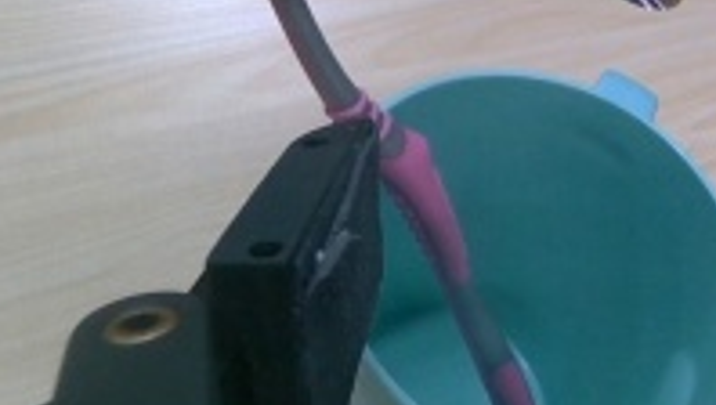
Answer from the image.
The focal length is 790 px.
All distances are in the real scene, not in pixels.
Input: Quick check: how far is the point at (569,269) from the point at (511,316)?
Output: distance from the point at (569,269) to the point at (511,316) is roughly 3.1 cm
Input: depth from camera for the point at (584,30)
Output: Measured from the camera, the point at (584,30) is 33.9 cm away.
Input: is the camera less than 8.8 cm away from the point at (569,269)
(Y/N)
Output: N
